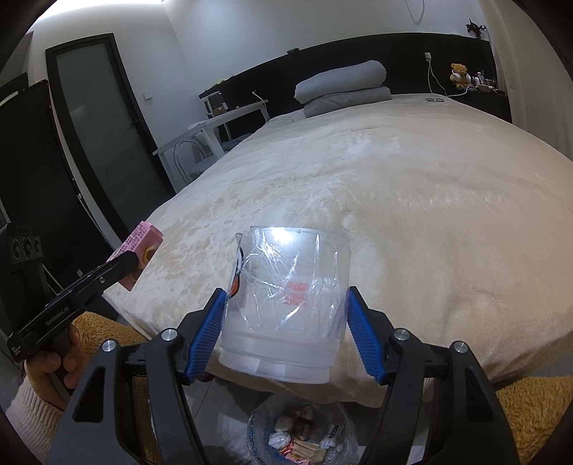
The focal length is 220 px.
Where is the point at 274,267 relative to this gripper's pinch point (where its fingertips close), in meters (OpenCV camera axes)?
(-0.005, -0.023, -0.033)

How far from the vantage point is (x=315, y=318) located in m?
0.09

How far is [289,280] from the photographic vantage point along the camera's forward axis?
93 mm

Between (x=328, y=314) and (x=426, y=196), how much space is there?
0.30m

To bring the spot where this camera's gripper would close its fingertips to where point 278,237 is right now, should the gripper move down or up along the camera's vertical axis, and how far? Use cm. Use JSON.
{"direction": "up", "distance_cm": 3.7}

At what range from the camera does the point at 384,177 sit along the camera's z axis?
0.35 meters

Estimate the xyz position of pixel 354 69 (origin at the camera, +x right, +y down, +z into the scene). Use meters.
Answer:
(0.480, -1.150, 1.114)

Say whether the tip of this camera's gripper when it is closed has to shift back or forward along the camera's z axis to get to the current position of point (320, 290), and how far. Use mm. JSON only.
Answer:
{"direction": "back", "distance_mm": 37}

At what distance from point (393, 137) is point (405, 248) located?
41.2cm

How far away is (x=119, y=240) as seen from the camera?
1.20 meters

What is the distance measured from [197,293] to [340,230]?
0.23m

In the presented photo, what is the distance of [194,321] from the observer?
83mm

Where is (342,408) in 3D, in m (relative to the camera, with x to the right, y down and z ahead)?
(0.124, 0.359, 0.346)

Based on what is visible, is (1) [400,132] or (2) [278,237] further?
(1) [400,132]

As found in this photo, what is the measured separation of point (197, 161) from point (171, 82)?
0.92 m

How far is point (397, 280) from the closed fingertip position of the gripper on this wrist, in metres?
0.14

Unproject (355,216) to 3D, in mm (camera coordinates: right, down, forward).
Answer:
(101, -30, 296)

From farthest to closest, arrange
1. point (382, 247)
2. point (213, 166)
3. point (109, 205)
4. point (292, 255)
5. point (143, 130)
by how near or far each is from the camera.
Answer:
point (143, 130) → point (109, 205) → point (213, 166) → point (382, 247) → point (292, 255)

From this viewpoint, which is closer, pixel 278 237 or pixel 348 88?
pixel 278 237

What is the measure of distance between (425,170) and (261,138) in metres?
0.97

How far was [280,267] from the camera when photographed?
96mm

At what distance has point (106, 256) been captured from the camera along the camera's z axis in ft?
3.25

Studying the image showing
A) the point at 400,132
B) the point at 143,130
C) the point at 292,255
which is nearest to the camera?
the point at 292,255

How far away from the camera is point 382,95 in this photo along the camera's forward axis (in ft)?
3.69

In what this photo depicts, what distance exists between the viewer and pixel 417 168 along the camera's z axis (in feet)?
1.15

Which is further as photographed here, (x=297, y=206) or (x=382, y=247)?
(x=297, y=206)

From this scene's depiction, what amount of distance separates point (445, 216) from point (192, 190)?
709 mm
